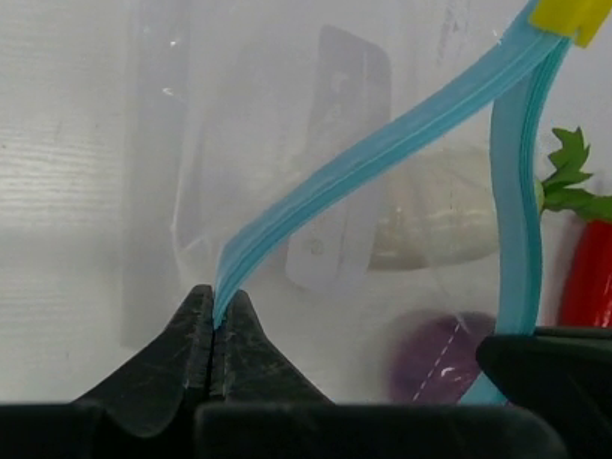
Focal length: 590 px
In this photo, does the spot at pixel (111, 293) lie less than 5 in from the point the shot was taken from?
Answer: No
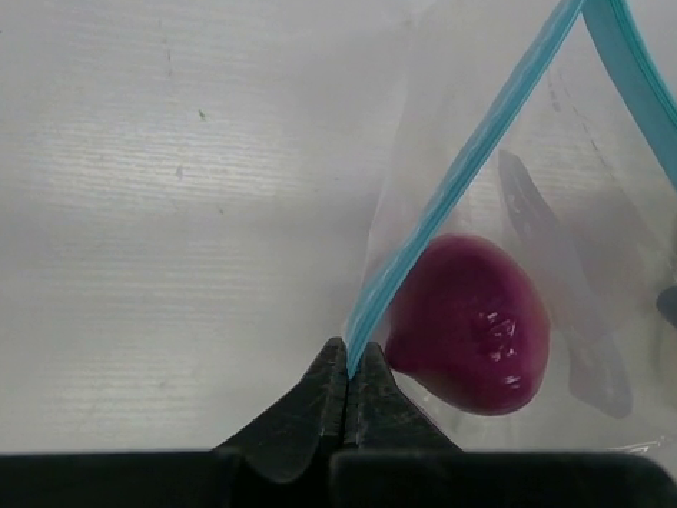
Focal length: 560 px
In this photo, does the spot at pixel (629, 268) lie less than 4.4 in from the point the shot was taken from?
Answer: No
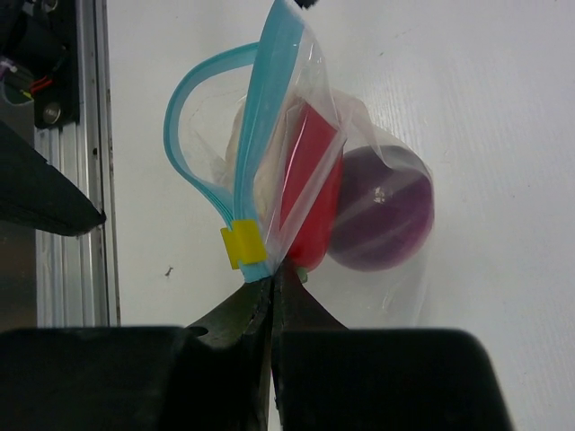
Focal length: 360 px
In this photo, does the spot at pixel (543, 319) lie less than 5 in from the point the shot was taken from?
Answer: No
